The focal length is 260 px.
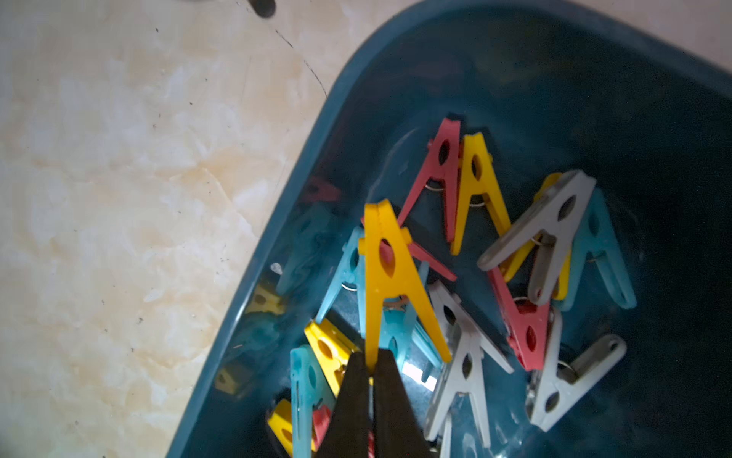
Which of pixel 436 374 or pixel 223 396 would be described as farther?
pixel 436 374

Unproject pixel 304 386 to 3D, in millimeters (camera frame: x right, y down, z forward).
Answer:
(-34, 82, 141)

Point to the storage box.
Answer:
(515, 71)

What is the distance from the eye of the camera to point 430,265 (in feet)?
0.445

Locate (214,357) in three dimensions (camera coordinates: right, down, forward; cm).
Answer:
(-5.6, 4.5, 9.5)

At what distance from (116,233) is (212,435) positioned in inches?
5.66

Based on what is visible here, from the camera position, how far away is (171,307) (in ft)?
0.559

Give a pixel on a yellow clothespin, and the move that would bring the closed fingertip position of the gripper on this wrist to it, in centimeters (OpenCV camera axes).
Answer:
(390, 273), offset (0.4, -3.5, 0.0)

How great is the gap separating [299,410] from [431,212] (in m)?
0.124

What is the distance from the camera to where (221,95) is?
0.157 meters

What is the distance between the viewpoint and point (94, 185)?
174 mm

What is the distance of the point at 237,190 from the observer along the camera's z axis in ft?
0.519

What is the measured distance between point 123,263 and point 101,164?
6.4cm

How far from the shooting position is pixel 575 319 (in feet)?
0.434

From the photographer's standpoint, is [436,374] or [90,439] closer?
[436,374]

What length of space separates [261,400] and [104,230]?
152mm

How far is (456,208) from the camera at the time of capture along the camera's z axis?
0.427 ft

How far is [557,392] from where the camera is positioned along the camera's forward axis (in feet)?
0.418

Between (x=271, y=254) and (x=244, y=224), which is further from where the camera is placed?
(x=244, y=224)
